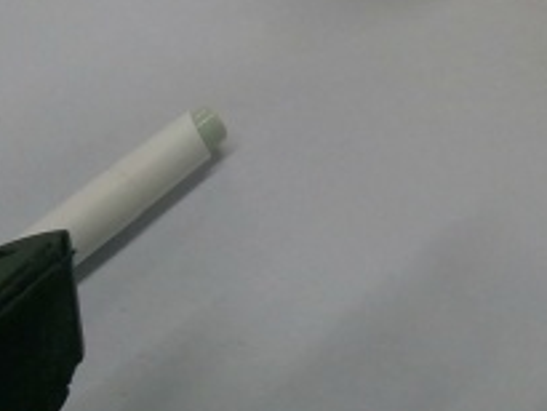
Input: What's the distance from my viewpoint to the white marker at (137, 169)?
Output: ~13.5 cm.
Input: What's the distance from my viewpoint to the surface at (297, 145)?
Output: ~15.3 cm.
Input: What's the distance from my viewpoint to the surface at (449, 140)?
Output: ~15.5 cm.
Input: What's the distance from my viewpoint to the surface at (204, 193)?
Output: ~14.4 cm.
